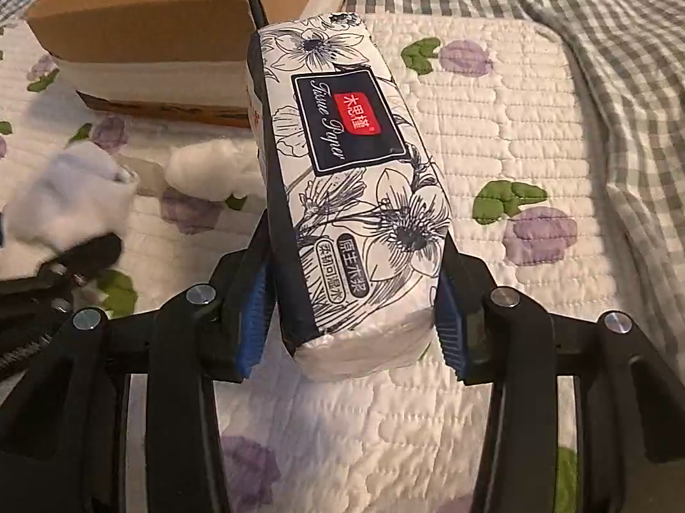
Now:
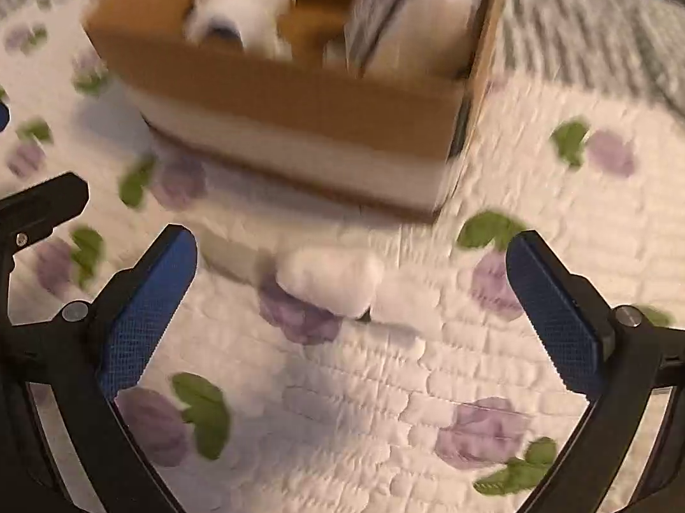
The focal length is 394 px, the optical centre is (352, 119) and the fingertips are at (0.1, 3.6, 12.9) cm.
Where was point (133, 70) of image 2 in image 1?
[63, 46]
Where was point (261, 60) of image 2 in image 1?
[146, 4]
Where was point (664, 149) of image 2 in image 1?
[527, 50]
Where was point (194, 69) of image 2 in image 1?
[105, 30]
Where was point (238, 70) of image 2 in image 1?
[133, 20]
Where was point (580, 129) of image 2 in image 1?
[432, 44]
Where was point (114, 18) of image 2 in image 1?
[48, 9]
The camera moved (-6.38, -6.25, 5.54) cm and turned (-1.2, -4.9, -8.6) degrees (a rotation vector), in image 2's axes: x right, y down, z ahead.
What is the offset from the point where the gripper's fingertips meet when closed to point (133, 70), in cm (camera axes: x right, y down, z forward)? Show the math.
Match in image 1: (63, 46)
Lens distortion: too large to triangulate
Depth by eye ≈ 19.4 cm
Right of the camera ≈ -12.2 cm
Down from the camera ≈ -2.7 cm
From the fingertips = (right, down, depth) - fingertips = (-12.2, -2.7, 19.4) - (0.1, 3.6, 12.9) = (-12.3, -6.3, 6.5) cm
Is that point where the fingertips would close? no
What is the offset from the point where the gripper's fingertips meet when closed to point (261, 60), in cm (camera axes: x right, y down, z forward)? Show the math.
Match in image 1: (146, 4)
Lens distortion: too large to triangulate
Depth by eye ≈ 15.0 cm
Right of the camera = (x - centre x) × depth / focal length = (261 - 352) × 15.0 / 394 = -3.5 cm
Down from the camera = (y - centre y) × depth / focal length = (60 - 119) × 15.0 / 394 = -2.2 cm
From the fingertips = (right, down, depth) - fingertips = (-3.5, -2.2, 15.0) - (0.1, 3.6, 12.9) = (-3.6, -5.8, 2.1) cm
Is that point where the fingertips would close? no
